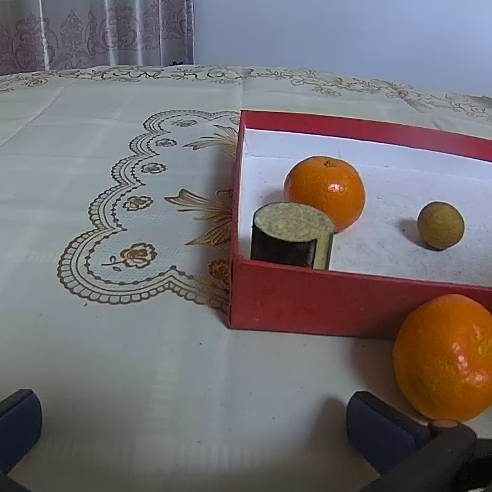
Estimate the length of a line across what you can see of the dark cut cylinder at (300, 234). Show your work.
True span ≈ 3.2 cm
Opposite edges: (252, 228), (332, 239)
Span in pixels = √((332 - 252)² + (239 - 228)²) = 81 px
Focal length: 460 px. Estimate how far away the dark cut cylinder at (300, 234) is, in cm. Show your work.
Distance from the camera = focal length × true span / span in pixels = 460 × 3.2 / 81 = 18.2 cm
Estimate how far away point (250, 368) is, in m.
0.17
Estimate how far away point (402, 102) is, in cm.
47.9
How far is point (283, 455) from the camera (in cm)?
13.9
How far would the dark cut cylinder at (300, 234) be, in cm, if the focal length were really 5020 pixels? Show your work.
Distance from the camera = focal length × true span / span in pixels = 5020 × 3.2 / 81 = 198.3 cm
